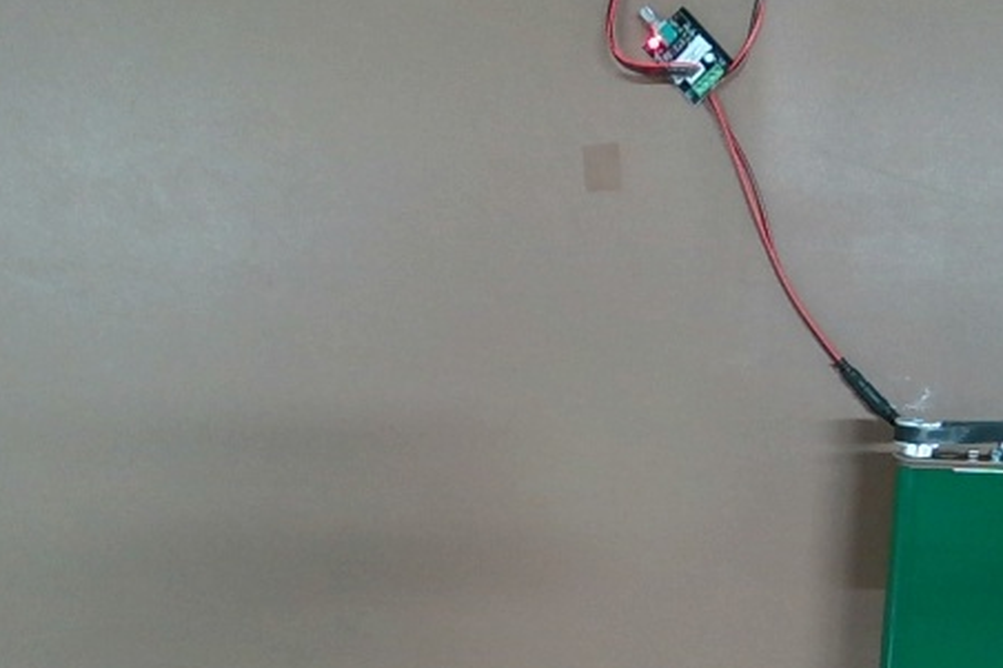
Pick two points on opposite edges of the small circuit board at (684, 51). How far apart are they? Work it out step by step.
True size ≈ 6.5 cm
Edge pixels: (648, 9), (715, 86)
Apparent size = sqrt((715 - 648)^2 + (86 - 9)^2) = 102 px
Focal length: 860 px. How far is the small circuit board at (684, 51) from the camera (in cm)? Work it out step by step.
Distance = focal length * true size / apparent size = 860 * 6.5 / 102 = 54.8 cm
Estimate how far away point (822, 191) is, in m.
0.553
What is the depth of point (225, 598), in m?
0.613
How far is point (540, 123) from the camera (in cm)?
55.5
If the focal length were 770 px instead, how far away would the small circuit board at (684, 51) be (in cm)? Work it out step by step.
Distance = focal length * true size / apparent size = 770 * 6.5 / 102 = 49.1 cm
